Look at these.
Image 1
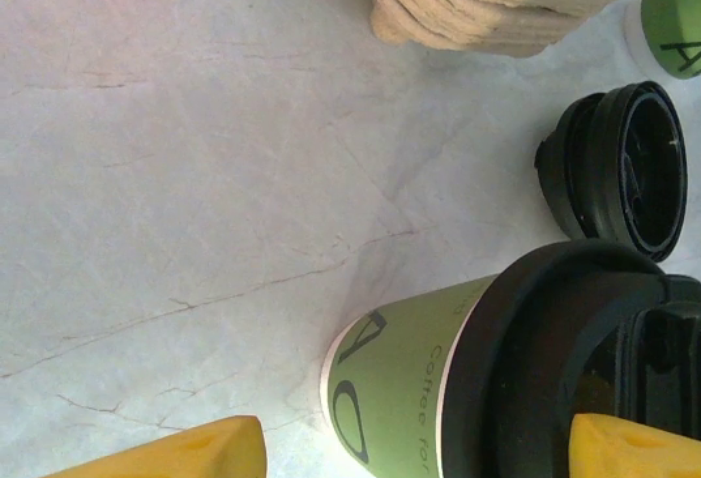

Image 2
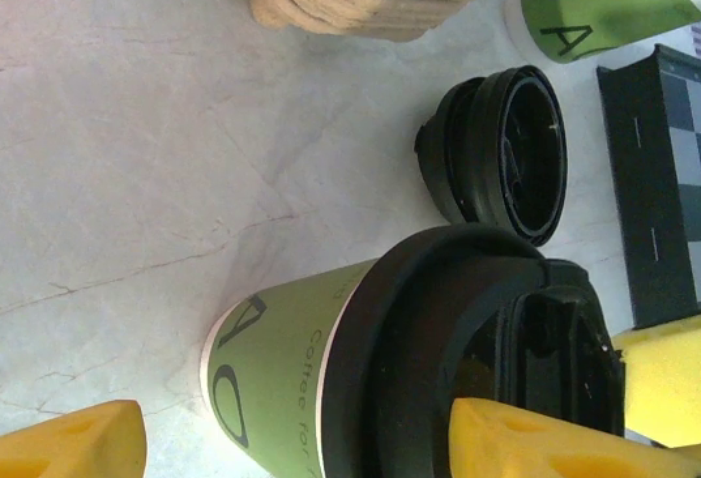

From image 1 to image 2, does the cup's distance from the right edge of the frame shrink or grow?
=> grow
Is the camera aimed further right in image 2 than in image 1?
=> yes
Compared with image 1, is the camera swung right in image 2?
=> yes
